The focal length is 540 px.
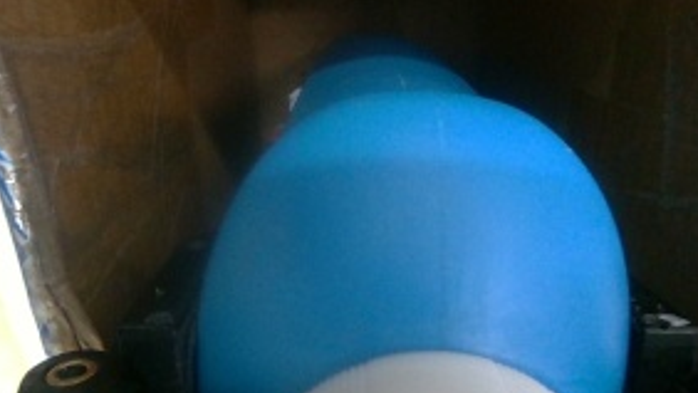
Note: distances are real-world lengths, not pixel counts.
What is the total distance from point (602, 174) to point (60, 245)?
10.4cm

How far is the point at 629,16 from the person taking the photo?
10.7 cm

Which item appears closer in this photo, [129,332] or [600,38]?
[129,332]

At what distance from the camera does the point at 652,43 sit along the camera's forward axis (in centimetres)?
10.0

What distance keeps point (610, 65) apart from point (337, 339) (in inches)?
3.41

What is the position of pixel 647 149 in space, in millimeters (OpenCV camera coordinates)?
(54, -8, 100)

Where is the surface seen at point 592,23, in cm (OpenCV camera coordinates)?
(5.3, -3.8, 12.2)

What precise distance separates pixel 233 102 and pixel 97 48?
0.295 ft

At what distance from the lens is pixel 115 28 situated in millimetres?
88

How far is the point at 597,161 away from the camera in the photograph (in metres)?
0.12

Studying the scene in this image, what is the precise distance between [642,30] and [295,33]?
13.6 centimetres

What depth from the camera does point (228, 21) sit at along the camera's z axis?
0.17 m

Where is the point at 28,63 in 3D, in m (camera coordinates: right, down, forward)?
(-0.039, -0.016, 0.064)

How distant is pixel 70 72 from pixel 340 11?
0.495ft

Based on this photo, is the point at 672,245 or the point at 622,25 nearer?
the point at 672,245

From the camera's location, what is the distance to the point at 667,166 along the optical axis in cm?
9.4

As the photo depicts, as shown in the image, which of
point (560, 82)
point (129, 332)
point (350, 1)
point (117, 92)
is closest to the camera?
point (129, 332)

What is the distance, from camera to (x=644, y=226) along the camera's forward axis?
100 mm

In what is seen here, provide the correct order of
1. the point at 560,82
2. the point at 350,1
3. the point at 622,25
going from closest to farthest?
1. the point at 622,25
2. the point at 560,82
3. the point at 350,1

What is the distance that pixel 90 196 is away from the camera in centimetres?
7.8

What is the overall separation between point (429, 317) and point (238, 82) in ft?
0.44

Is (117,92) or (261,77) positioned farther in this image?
(261,77)

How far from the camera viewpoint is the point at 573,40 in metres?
0.13
